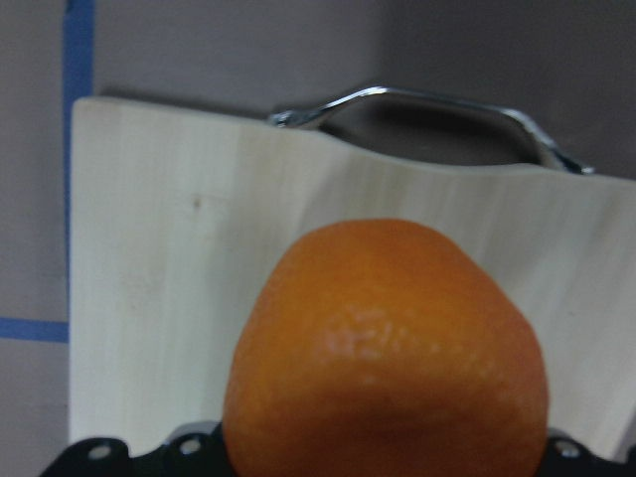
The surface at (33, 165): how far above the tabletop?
0.0 centimeters.

